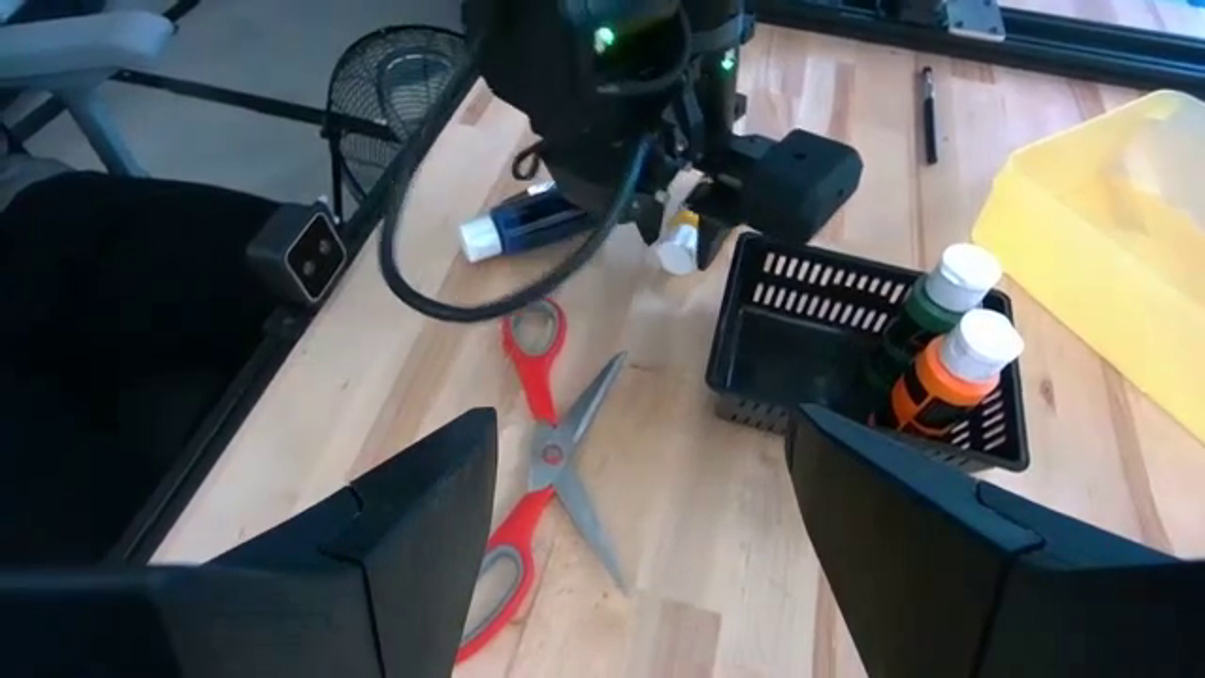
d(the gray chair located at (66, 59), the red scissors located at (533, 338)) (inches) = 25.2
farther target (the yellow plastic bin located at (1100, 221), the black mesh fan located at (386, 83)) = black mesh fan
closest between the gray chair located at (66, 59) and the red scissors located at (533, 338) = red scissors
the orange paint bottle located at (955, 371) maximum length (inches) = 3.0
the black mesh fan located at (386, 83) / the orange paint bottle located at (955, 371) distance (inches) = 45.4
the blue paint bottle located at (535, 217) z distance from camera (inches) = 15.7
